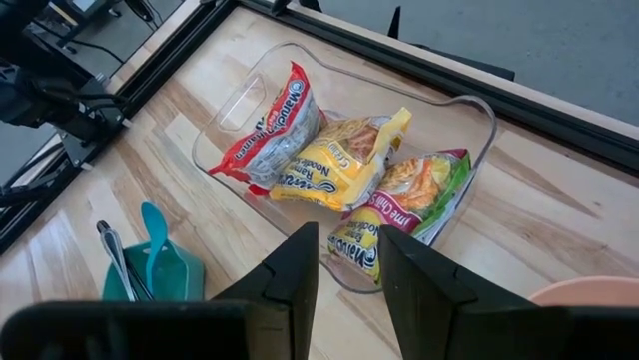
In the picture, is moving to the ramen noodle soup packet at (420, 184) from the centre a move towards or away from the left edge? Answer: Away from
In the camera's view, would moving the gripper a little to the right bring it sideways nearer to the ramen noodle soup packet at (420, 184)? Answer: Yes
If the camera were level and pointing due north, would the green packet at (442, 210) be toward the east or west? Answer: East
